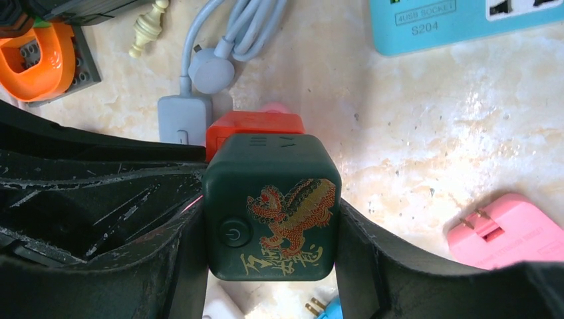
How big is the sideways gap from the hand to the teal power strip at 416,24, and which way? (in cm) A rough figure will do. Just the number. Use signs: + is right.
Answer:
9
How far must the jaws travel forward to reach the level of the teal power strip at 416,24? (in cm) A rough figure will do. Just the number.
Answer:
9
In this image, is the dark green cube plug at 271,182 less than 6 centimeters from the tips of the fingers?
Answer:
yes
